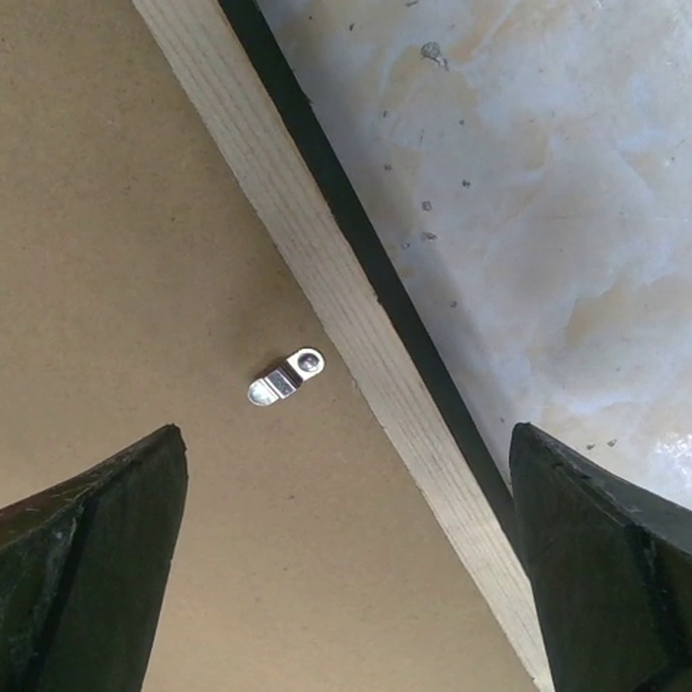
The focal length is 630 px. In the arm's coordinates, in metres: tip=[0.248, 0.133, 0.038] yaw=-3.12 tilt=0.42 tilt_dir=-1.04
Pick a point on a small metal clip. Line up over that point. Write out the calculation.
Small metal clip: at (273, 388)
Where the gripper would land: (365, 393)
Gap right in the image ≈ -0.025 m
Gap up in the image ≈ 0.001 m
Image right, in the arm's axes = (cos(yaw), sin(yaw)) = (cos(-3.12), sin(-3.12)) = (-1.000, -0.022)
Image up, in the arm's axes = (-sin(yaw), cos(yaw)) = (0.022, -1.000)
Move = gap right * image right + gap up * image up = -0.025 * (-1.000, -0.022) + 0.001 * (0.022, -1.000) = (0.025, 0.000) m
New position = tip + move = (0.248, 0.133) + (0.025, 0.000) = (0.273, 0.133) m
Distance to move = sqrt(0.025^2 + 0.000^2) = 0.025 m
Lined up to begin with (within 0.02 m)? 0.025 >= 0.02, so no
